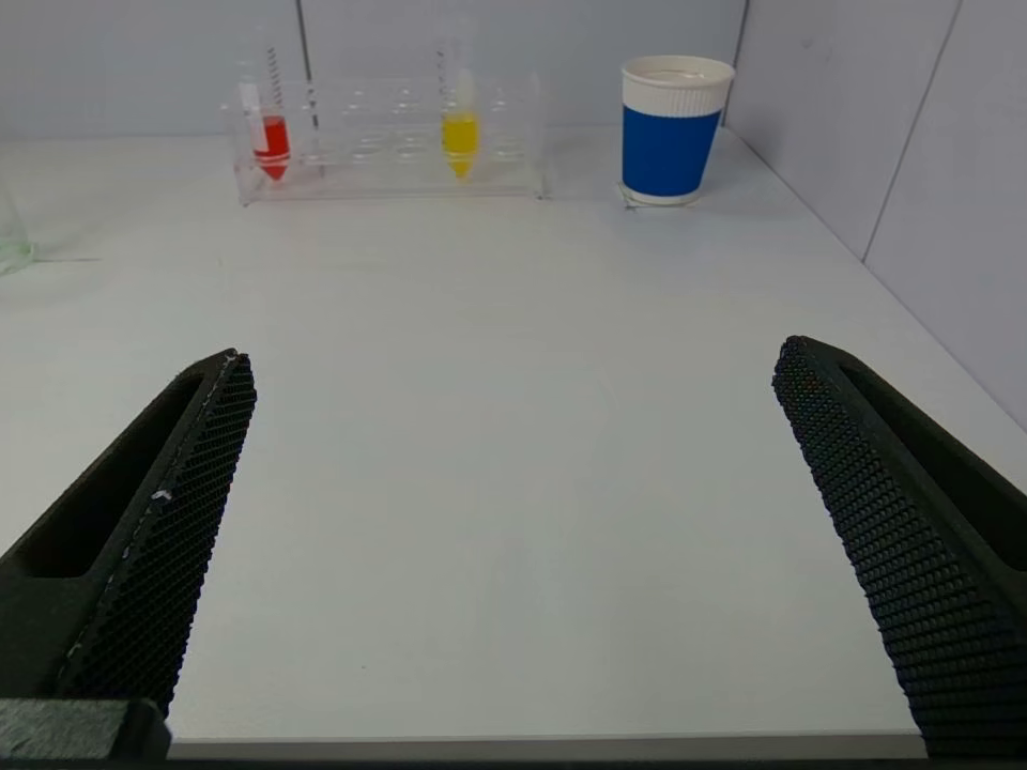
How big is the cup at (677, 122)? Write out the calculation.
True size ≈ 10.9 cm
Edges: (677, 204), (678, 56)
Size in the image = √((678 - 677)² + (204 - 56)²) = 148 px
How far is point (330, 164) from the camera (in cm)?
54.0
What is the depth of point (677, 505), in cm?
29.1
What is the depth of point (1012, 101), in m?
0.328
